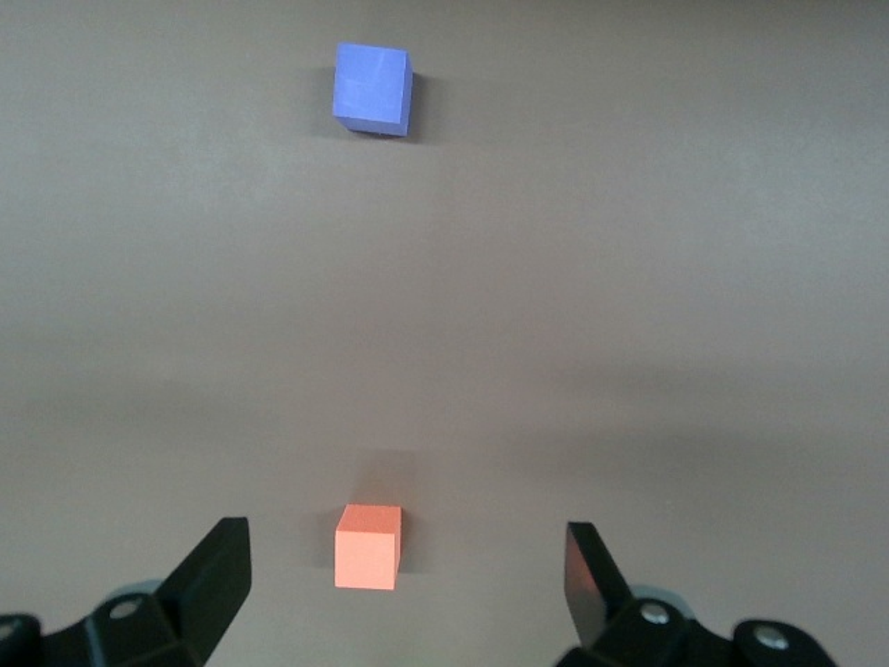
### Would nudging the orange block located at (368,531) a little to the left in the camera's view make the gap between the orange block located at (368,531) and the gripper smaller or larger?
larger

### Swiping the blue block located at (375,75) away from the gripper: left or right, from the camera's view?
left

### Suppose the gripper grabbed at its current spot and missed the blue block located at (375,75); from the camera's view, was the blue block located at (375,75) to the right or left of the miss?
left

